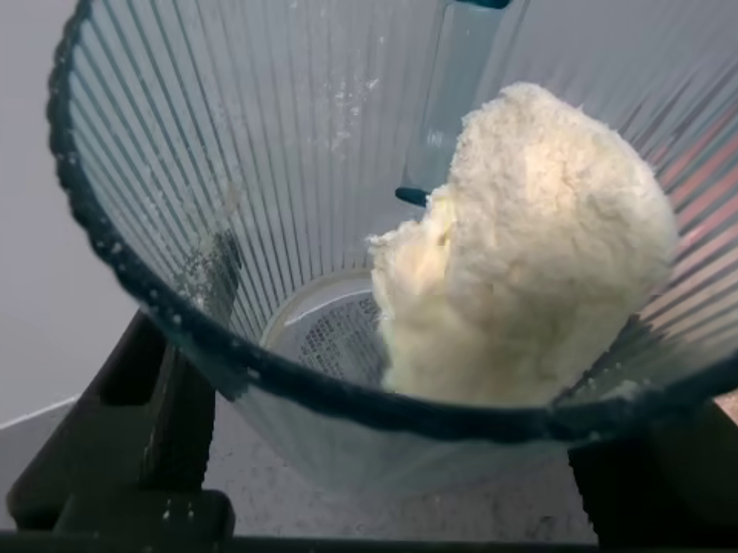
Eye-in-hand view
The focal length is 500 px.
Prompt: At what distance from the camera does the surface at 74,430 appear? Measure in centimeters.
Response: Roughly 7 cm.

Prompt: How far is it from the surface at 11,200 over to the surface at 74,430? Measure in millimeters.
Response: Roughly 309 mm.

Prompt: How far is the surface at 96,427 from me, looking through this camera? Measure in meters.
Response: Roughly 0.07 m.

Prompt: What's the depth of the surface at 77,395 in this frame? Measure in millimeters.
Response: Roughly 445 mm.

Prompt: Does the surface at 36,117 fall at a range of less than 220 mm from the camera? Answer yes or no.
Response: No.

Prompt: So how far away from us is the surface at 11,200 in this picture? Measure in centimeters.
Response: Roughly 30 cm.

